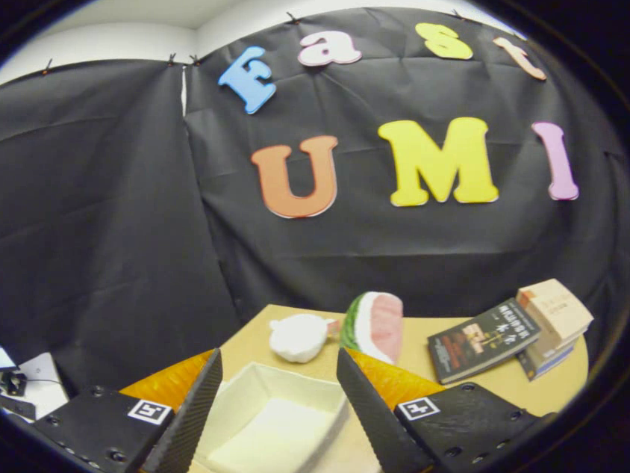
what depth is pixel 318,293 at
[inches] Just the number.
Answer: 34.6
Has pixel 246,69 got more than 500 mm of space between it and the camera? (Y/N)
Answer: Y
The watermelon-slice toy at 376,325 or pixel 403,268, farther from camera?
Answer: pixel 403,268
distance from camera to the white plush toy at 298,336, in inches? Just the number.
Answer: 20.5
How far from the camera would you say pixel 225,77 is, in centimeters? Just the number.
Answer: 80.0
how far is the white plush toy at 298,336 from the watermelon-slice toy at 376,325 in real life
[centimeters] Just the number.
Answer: 18.4
